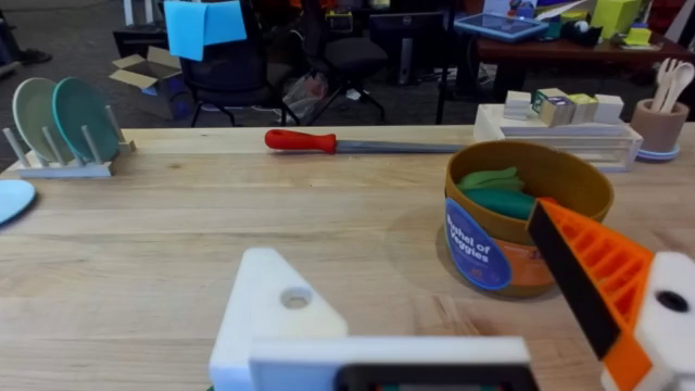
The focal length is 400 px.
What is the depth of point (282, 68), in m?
2.162
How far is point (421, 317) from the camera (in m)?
0.352
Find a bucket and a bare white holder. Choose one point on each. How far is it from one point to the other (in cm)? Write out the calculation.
Bucket: pixel (495, 255), depth ≈ 33.4 cm
Bare white holder: pixel (98, 168), depth ≈ 54.1 cm
Gap in the image plane ≈ 47.3 cm
Depth gap = 54.1 - 33.4 = 20.7 cm
Straight-line distance = √(gap in the image plane² + depth gap²) = √(47.3² + 20.7²) = 51.6 cm
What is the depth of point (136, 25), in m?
3.154
